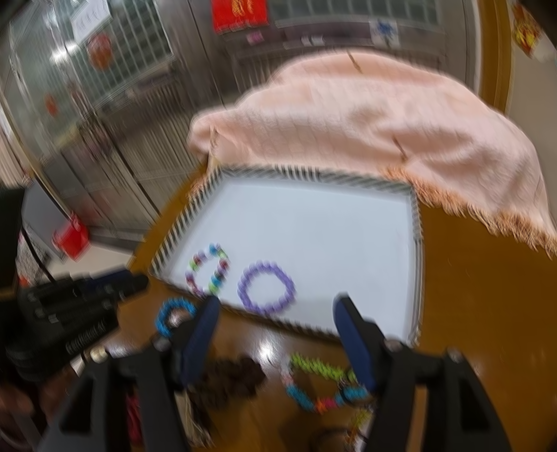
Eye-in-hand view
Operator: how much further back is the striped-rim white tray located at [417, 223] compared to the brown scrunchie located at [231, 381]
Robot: 2.8 inches
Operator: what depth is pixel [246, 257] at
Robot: 11.8 inches
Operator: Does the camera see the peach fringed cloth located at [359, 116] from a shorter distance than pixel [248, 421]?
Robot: no
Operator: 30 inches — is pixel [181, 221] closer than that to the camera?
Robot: yes
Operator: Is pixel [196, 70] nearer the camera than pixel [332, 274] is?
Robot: no
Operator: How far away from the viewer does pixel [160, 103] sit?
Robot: 28.4 inches
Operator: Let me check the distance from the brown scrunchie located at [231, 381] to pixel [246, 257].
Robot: 6.3 inches
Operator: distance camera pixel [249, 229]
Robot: 13.0 inches
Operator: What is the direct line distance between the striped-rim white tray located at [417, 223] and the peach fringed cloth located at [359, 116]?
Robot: 8.3 inches
